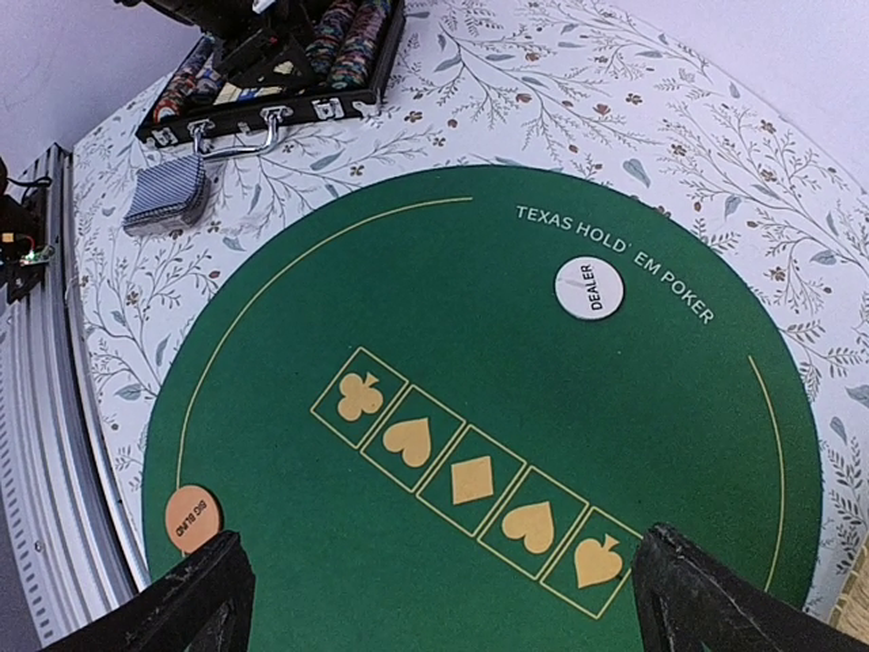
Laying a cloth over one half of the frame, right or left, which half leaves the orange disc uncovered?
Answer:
Right.
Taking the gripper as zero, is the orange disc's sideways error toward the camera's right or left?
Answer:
Left.
